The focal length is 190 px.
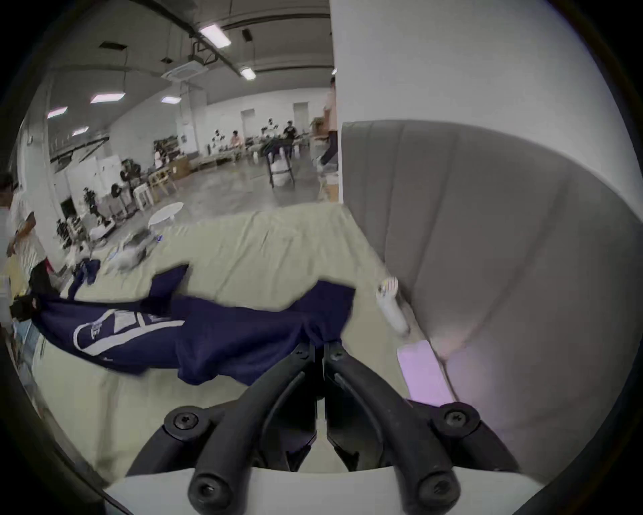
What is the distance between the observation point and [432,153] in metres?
0.220

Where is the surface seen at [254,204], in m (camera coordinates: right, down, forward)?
(-0.850, -0.679, 2.244)

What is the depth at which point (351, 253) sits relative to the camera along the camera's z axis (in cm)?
54.3

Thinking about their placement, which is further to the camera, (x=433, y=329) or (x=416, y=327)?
(x=416, y=327)

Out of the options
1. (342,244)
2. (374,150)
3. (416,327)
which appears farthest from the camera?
(342,244)

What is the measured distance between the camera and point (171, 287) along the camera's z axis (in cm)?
42.4

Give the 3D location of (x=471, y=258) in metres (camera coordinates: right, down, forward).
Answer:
(0.186, 0.000, 0.188)

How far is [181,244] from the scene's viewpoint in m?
0.622

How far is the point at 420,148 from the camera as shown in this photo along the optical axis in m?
0.243

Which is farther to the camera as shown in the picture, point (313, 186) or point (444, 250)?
point (313, 186)

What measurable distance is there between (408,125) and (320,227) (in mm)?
458

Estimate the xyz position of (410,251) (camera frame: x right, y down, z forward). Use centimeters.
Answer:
(16.6, -1.3, 33.2)

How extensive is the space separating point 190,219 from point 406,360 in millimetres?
2668

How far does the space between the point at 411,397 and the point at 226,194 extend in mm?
3192

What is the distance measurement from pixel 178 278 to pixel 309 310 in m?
0.408

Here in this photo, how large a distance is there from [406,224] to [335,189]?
2.163 metres

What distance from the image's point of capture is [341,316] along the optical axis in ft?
1.242

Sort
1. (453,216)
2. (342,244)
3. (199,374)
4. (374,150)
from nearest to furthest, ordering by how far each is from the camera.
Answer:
(453,216) < (199,374) < (374,150) < (342,244)

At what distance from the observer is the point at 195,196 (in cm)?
284.8

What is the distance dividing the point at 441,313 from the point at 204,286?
0.543 metres

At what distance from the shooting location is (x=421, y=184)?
0.863 feet

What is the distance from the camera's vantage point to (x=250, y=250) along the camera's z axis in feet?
1.871
